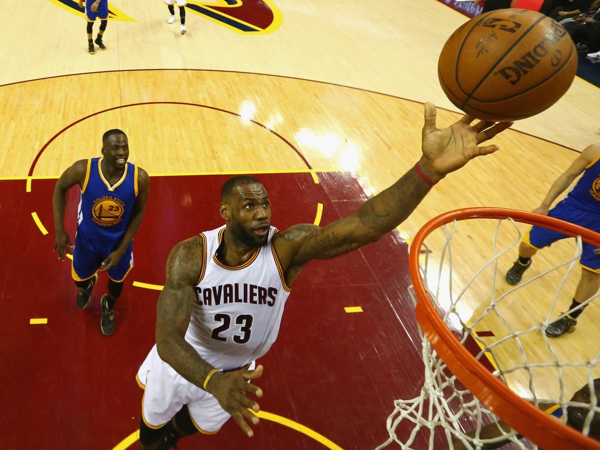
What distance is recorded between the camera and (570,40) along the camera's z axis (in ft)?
7.45

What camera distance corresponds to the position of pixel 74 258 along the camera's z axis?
4.02 metres

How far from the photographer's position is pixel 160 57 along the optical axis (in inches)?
355

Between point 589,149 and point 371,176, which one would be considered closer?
point 589,149

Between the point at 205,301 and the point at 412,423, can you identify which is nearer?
the point at 205,301

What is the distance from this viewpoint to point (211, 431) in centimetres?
302

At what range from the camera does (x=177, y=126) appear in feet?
23.4

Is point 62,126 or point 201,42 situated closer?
point 62,126

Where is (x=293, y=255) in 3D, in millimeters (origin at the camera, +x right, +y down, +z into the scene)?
(-35, 159, 2707)

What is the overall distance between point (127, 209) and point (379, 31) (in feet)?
30.6

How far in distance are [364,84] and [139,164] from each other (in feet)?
14.9

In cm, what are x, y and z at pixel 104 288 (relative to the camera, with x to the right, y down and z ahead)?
(-176, 57, 464)

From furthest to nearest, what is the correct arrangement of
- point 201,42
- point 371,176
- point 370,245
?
point 201,42
point 371,176
point 370,245

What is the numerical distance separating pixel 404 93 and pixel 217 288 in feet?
23.6

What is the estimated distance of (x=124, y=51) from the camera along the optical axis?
360 inches

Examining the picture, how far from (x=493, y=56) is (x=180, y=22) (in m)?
9.79

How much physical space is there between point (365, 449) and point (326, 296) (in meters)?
1.50

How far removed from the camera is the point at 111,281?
4188 mm

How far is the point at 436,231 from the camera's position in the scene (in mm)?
5836

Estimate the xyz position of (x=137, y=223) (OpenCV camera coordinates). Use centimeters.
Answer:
(-122, -1, 389)

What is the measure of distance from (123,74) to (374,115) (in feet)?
13.4

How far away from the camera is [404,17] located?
41.4ft

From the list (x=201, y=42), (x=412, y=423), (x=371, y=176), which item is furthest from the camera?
(x=201, y=42)
